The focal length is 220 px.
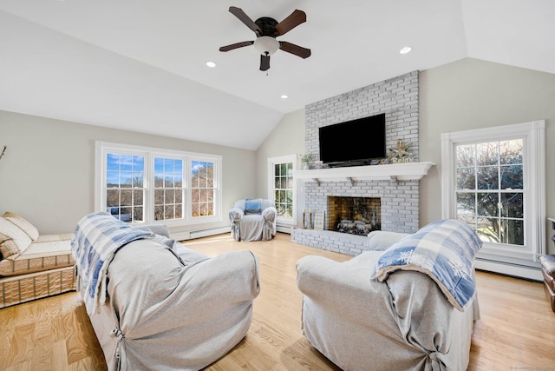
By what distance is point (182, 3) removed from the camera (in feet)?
7.24

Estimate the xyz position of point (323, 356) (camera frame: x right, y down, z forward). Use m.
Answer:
(0.34, 1.24, 1.61)

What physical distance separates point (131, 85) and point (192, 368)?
12.9 ft

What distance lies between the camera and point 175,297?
50.3 inches

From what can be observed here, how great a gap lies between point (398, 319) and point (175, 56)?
12.4ft

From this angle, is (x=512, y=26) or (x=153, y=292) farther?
(x=512, y=26)

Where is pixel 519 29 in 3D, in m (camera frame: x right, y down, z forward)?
(2.43, -1.56, 2.24)

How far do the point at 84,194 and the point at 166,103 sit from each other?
2.14 metres

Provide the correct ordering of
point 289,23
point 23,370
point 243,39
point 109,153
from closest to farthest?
point 23,370
point 289,23
point 243,39
point 109,153

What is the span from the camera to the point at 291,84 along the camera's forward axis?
410 cm

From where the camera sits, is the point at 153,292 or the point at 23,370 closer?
the point at 153,292

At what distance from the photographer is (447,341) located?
1.00 m

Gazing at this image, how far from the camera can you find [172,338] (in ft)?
4.43

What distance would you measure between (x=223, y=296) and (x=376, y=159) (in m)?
3.60

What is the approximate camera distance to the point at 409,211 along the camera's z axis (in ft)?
12.3

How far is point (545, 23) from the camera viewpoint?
2.01m

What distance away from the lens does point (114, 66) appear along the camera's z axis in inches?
126

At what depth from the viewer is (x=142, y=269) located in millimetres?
1257

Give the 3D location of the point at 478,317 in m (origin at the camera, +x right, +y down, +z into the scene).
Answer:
(1.82, 1.20, 2.03)

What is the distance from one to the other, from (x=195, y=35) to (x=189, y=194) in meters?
3.52

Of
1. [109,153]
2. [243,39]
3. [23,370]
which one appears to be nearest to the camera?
[23,370]

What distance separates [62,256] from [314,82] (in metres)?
4.40

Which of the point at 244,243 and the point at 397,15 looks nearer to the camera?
the point at 397,15
